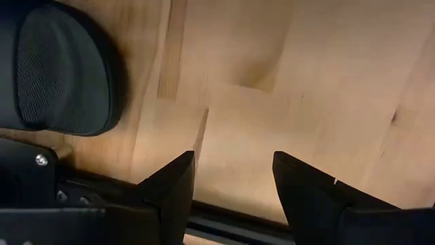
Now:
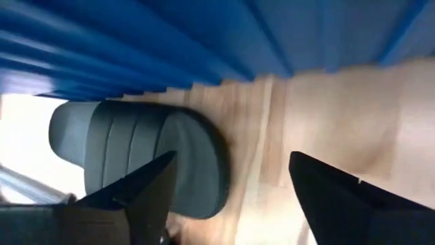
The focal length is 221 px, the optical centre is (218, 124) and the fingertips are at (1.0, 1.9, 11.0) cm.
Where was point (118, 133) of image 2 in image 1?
out of view
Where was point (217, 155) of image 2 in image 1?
[106, 64]
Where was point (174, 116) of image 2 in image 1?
[43, 12]
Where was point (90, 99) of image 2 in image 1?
out of view
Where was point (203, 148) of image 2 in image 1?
[88, 55]
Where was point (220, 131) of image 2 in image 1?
[111, 37]
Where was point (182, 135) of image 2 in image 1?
[59, 38]
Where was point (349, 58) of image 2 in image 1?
out of view
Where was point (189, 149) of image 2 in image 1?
[70, 55]
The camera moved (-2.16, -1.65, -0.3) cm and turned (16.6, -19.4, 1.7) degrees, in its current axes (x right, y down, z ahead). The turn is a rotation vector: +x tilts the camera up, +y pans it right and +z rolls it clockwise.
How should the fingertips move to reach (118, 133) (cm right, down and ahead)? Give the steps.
Same point in image 1: out of view, so can't triangulate
Depth ≈ 20.6 cm
Right of the camera = (x - centre x) × depth / focal length = (118 - 218) × 20.6 / 221 = -9.3 cm
Down from the camera = (y - centre y) × depth / focal length = (133 - 124) × 20.6 / 221 = 0.8 cm
From the fingertips = (right, down, depth) - fingertips = (-9.3, 0.8, 20.6) - (1.0, 1.9, 11.0) = (-10.3, -1.1, 9.6) cm
Would the fingertips close on that exact spot? no
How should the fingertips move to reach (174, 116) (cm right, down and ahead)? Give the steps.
Same point in image 1: (43, 12)
Lens distortion: small
With the camera's turn undone = (43, 12) rotated by (-16.6, 19.4, -1.7) degrees = (149, 99)
Shift in x = 149 - 174 = -25 px
Pixels from centre = 149 - 218 = -69 px
Depth = (focal length × move right - pixels from centre × move ahead) / shift = (221 × (-2.16) - (-69) × (-0.3)) / (-25) = (-477.36 - 20.7) / (-25) = -498.06 / (-25) = 19.9 cm
Right of the camera = (x - centre x) × depth / focal length = (174 - 218) × 19.9 / 221 = -4.0 cm
Down from the camera = (y - centre y) × depth / focal length = (116 - 124) × 19.9 / 221 = -0.7 cm
From the fingertips = (right, down, depth) - fingertips = (-4.0, -0.7, 19.9) - (1.0, 1.9, 11.0) = (-5.0, -2.6, 8.9) cm
Would the fingertips close on that exact spot? no
